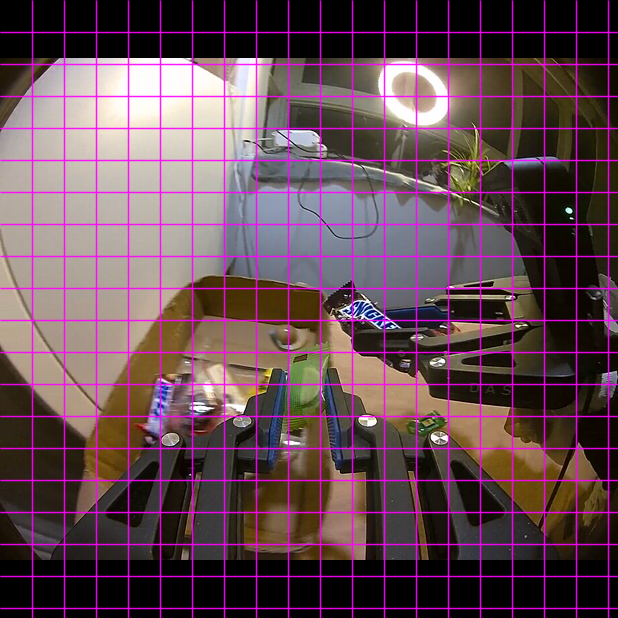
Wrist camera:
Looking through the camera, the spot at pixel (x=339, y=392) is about 10 cm away.
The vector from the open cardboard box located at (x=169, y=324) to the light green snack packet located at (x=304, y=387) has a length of 19 cm.
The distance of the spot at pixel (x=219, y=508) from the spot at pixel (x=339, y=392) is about 7 cm.
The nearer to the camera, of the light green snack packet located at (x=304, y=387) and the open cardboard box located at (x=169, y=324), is the light green snack packet.
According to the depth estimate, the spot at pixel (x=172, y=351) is 23 cm from the camera.
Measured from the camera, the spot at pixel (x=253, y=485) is 15 cm away.
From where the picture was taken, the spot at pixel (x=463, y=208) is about 59 cm away.
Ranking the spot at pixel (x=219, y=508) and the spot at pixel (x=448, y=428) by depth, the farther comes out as the spot at pixel (x=448, y=428).
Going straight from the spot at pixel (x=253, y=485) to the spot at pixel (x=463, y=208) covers 85 cm.
